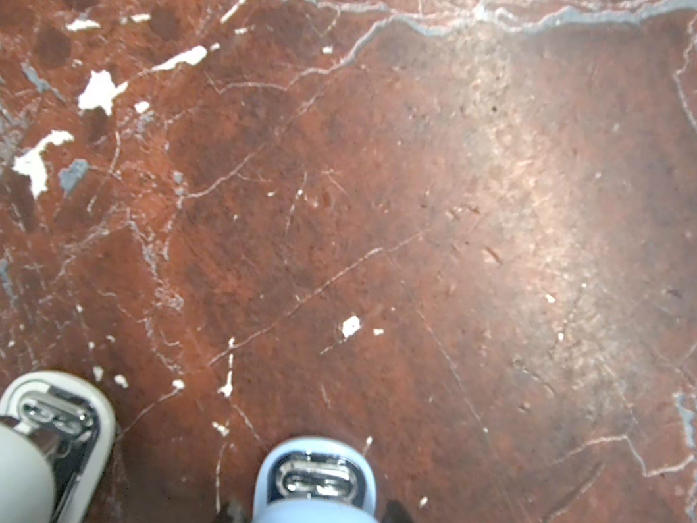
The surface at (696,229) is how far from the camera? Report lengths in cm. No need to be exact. 11cm
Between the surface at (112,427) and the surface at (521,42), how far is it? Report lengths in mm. 132mm
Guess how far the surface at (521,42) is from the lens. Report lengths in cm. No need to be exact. 11cm
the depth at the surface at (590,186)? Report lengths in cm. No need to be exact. 11cm
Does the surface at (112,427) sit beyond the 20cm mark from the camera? no
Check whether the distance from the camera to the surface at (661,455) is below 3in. no
